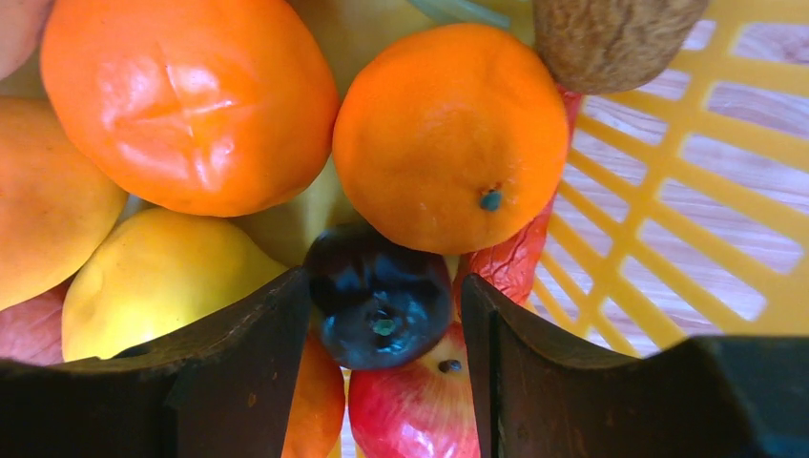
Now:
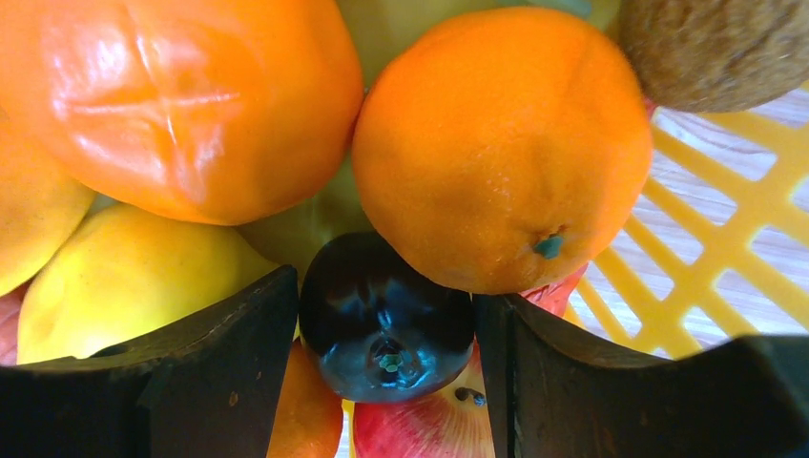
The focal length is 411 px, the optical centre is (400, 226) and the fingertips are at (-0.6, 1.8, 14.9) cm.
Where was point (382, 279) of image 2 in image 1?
[372, 255]
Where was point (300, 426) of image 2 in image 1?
[305, 401]
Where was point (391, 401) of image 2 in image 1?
[383, 366]
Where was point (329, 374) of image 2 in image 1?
[330, 343]
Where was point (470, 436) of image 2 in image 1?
[448, 398]
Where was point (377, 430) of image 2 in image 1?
[367, 394]
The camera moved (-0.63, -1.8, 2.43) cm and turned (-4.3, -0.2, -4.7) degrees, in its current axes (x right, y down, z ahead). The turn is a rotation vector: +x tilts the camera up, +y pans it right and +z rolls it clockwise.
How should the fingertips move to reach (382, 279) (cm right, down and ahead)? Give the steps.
Match in image 1: (372, 255)
Lens distortion: small
Without the rotation = (372, 255) rotated by (4.3, 0.2, 4.7) degrees = (372, 222)
Shift in y = 222 - 279 = -57 px
Pixels from centre = 222 - 226 = -4 px
Depth = (focal length · move down - pixels from centre · move ahead) / shift = (411 · (-1.8) - (-4) · 2.43) / (-57) = (-739.8 - (-9.72)) / (-57) = -730.08 / (-57) = 12.8 cm
Right of the camera = (x - centre x) · depth / focal length = (382 - 400) · 12.8 / 411 = -0.6 cm
Down from the camera = (y - centre y) · depth / focal length = (279 - 226) · 12.8 / 411 = 1.7 cm
Offset = (right, down, depth) - fingertips = (-0.6, 1.7, 12.8) - (-0.6, 1.8, 14.9) = (0.0, -0.1, -2.1) cm
Is that point where the fingertips would close? maybe
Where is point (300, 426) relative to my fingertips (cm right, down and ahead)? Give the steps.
Match in image 1: (305, 401)
Lens distortion: small
Without the rotation = (305, 401) rotated by (4.3, 0.2, 4.7) degrees = (297, 358)
Shift in y = 358 - 426 = -68 px
Pixels from centre = 358 - 226 = 132 px
Depth = (focal length · move down - pixels from centre · move ahead) / shift = (411 · (-1.8) - 132 · 2.43) / (-68) = (-739.8 - 320.76) / (-68) = -1060.56 / (-68) = 15.6 cm
Right of the camera = (x - centre x) · depth / focal length = (300 - 400) · 15.6 / 411 = -3.8 cm
Down from the camera = (y - centre y) · depth / focal length = (426 - 226) · 15.6 / 411 = 7.6 cm
Offset = (right, down, depth) - fingertips = (-3.8, 7.6, 15.6) - (-0.6, 1.8, 14.9) = (-3.2, 5.8, 0.7) cm
Is that point where the fingertips would close? no
